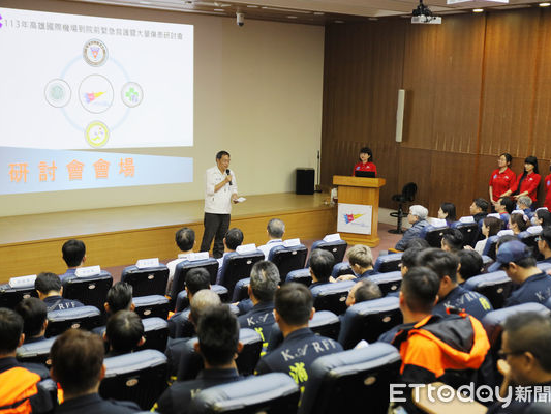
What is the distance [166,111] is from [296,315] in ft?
25.0

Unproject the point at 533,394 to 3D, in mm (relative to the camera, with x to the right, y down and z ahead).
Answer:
(882, 640, 2078)

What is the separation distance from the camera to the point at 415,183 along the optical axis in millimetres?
10313

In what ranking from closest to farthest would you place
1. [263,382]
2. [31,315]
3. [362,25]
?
[263,382], [31,315], [362,25]

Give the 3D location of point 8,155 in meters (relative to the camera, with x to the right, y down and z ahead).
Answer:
(-3.73, -0.72, 8.42)

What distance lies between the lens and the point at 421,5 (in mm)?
7751

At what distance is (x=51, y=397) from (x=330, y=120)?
32.6 feet

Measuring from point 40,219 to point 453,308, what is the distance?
276 inches

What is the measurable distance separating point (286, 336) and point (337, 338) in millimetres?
588

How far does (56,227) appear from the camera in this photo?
8002mm

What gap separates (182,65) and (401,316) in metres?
7.58

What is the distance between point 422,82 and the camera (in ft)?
33.5

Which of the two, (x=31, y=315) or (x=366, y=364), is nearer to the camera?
(x=366, y=364)

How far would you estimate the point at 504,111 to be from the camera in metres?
9.17

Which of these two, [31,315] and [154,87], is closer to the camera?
[31,315]

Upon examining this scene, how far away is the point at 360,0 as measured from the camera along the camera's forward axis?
8.45 metres

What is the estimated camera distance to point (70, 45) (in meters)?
8.74

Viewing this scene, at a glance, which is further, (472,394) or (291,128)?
(291,128)

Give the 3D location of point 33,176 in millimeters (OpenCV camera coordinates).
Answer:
(-3480, -439, 8667)

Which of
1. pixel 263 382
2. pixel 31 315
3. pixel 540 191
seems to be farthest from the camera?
pixel 540 191

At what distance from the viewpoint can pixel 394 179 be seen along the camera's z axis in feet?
35.5

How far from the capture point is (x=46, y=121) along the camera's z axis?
865 cm

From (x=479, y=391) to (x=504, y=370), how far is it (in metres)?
0.40
